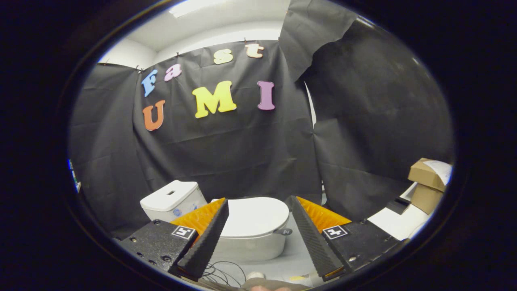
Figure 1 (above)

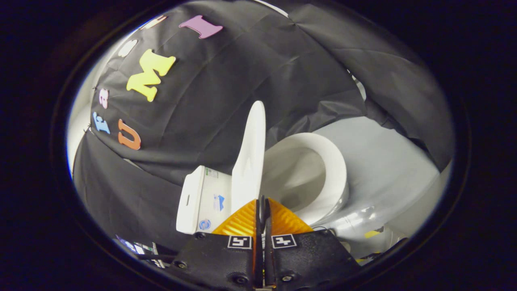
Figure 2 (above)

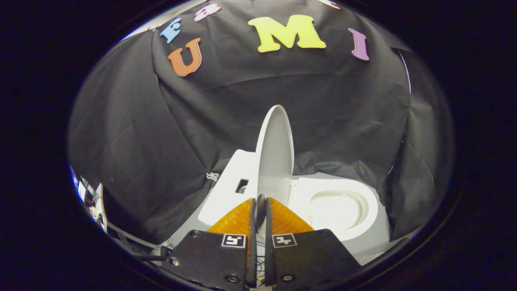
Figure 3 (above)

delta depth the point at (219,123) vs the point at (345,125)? 0.196 metres.
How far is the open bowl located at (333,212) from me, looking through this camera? 0.501 metres.
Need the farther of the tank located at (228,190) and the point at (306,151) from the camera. The point at (306,151).
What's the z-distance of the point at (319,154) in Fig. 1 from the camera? 0.975 metres.
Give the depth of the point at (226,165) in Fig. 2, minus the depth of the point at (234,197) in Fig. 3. 0.937 metres.
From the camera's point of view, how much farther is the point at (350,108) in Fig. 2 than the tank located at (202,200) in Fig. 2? 0.341 metres.
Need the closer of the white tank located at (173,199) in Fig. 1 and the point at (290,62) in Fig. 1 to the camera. The white tank located at (173,199) in Fig. 1.
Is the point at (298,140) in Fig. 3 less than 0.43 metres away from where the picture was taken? Nope.
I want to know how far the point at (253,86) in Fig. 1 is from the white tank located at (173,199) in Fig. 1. 1.180 metres.
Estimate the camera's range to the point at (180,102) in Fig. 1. 1.024 metres.
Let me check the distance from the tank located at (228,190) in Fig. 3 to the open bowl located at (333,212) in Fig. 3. 0.526 metres.
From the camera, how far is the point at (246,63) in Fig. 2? 0.663 metres.
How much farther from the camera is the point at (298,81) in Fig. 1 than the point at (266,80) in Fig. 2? 0.151 metres.
